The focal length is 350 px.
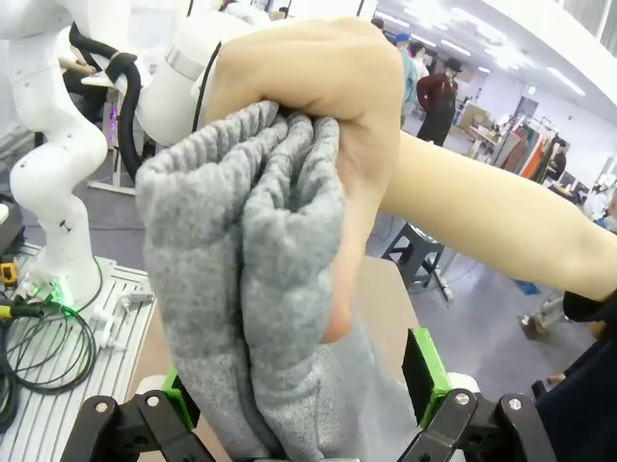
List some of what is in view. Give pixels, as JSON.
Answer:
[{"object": "cloth", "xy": [251, 289]}]

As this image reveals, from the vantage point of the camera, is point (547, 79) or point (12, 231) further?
point (547, 79)

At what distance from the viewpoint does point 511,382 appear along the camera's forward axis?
6.231ft

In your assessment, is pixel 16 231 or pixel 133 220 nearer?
pixel 16 231

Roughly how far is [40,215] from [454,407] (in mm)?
723

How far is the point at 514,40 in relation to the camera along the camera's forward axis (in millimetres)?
4217

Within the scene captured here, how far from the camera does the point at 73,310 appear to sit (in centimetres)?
67.0

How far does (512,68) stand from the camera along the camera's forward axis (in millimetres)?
5213

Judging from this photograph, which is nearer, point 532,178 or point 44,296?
point 44,296

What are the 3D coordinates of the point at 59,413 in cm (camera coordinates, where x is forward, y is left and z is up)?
(48.9, 48.2, -33.5)

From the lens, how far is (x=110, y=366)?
24.28 inches

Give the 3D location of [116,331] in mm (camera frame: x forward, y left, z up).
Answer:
(684, 433, -205)

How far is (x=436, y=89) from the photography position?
3490mm

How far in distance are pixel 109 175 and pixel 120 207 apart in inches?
18.27

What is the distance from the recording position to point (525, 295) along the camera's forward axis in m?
2.855

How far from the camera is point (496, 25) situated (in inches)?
157.13

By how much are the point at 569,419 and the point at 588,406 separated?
4.0 centimetres

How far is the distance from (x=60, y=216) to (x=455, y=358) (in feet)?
7.016
